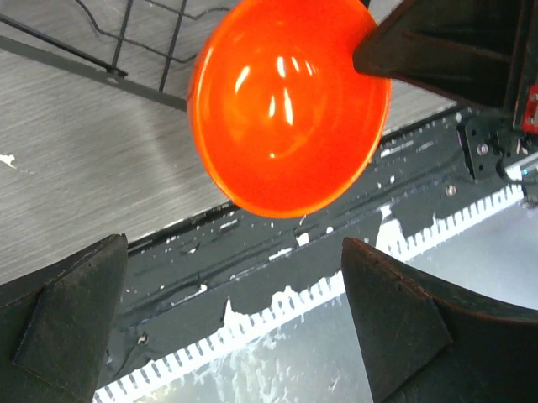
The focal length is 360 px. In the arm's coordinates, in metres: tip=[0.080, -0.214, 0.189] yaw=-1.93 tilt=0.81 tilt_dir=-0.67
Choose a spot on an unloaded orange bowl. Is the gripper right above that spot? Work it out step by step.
Unloaded orange bowl: at (287, 112)
Where the gripper would land: (175, 202)
Error right in the image ≈ 0.052 m
Error up in the image ≈ 0.064 m
Image right, in the arm's axes = (cos(yaw), sin(yaw)) = (cos(-1.93), sin(-1.93)) = (-0.352, -0.936)
Image up, in the arm's axes = (-sin(yaw), cos(yaw)) = (0.936, -0.352)
Move = error right · image right + error up · image up = 0.052 · (-0.352, -0.936) + 0.064 · (0.936, -0.352) = (0.042, -0.071) m
New position = tip + move = (0.080, -0.214) + (0.042, -0.071) = (0.122, -0.285) m
Distance to move = √(0.042² + (-0.071)²) = 0.082 m
Lined up (within 0.02 m)? 0.082 ≥ 0.02, so no
